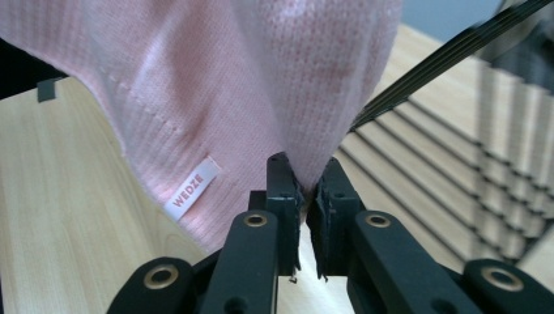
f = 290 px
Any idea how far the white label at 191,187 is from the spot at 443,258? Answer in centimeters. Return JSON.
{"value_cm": 21.2}

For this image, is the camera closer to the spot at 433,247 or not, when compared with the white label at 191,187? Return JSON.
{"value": false}

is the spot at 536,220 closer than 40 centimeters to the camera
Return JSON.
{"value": true}

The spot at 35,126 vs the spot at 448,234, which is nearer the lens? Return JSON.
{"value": "spot at 448,234"}

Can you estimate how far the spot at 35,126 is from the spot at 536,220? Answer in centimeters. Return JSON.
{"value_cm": 53.8}

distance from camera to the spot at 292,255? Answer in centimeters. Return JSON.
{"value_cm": 7.8}

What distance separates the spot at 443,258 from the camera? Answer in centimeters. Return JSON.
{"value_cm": 23.5}

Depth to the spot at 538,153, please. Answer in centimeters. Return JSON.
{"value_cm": 30.2}

